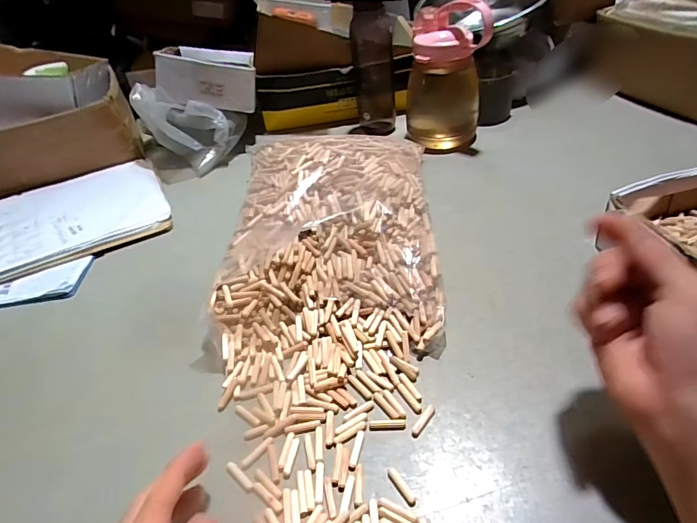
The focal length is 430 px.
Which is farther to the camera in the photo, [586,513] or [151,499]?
[586,513]

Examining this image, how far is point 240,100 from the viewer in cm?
72.3

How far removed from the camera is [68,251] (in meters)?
0.579

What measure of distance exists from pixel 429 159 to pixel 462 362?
0.375 metres

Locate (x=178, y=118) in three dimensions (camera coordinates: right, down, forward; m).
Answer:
(-0.274, -0.230, 0.701)

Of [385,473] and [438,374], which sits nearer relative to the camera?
[385,473]

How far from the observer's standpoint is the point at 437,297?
433 mm

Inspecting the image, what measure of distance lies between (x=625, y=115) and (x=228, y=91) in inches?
25.18

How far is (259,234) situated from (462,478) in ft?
1.005

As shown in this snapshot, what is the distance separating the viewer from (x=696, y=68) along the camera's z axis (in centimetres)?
68.1

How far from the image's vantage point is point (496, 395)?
364 mm

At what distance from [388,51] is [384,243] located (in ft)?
1.321

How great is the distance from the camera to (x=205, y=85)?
27.11 inches

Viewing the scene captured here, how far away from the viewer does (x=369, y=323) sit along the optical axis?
42.2 cm

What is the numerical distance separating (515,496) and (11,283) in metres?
0.605

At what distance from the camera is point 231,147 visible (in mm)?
751

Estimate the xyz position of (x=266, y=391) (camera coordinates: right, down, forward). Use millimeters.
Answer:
(-73, 117, 389)

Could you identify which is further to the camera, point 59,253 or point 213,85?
point 213,85

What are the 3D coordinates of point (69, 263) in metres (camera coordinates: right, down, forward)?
(-0.360, 0.002, 0.566)

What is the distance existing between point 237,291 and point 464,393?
0.243 metres

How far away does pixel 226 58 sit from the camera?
2.935 feet

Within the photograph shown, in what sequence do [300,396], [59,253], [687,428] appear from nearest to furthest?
1. [687,428]
2. [300,396]
3. [59,253]

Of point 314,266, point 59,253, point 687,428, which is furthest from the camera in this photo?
point 59,253
